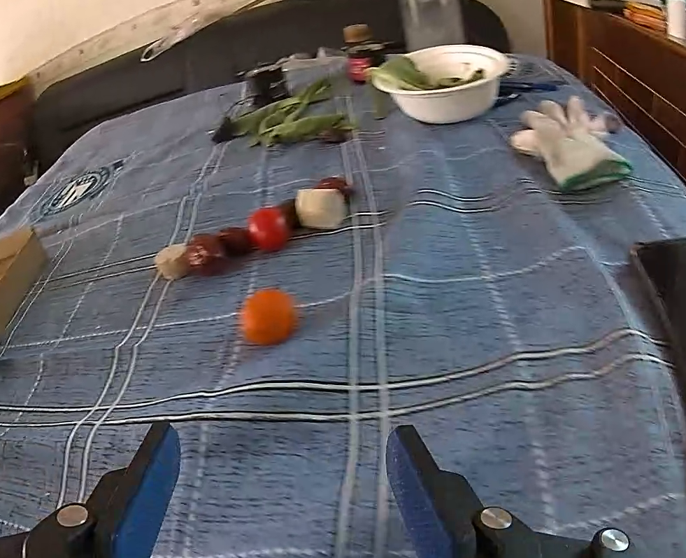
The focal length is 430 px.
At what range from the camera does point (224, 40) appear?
125.9cm

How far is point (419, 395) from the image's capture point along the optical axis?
196 millimetres

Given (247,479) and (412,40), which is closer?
(247,479)

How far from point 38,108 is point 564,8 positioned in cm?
201.8

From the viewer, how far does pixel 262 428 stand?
19.2 centimetres

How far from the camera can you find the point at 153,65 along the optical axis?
51.26 inches

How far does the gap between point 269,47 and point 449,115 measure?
1.084 meters

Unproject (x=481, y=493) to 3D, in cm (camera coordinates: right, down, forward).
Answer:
(5.8, 8.3, 15.0)

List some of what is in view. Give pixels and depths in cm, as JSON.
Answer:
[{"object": "loose orange", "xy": [268, 315], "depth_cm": 22.7}, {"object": "dark jar", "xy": [363, 54], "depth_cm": 56.3}, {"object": "red tomato", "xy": [268, 228], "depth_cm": 29.5}, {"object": "white glove", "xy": [571, 145], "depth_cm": 31.8}]

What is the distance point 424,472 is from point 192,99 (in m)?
0.785

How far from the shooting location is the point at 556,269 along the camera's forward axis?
9.39 inches

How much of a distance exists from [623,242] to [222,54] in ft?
4.539

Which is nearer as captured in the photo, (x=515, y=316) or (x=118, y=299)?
(x=515, y=316)

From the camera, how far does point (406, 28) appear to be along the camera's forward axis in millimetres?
524

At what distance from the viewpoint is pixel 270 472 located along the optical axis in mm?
174

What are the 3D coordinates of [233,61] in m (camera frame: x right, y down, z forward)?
(-0.339, -0.734, 1.275)

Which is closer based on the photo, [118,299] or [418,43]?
[118,299]

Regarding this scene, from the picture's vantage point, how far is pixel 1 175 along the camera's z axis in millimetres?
1320
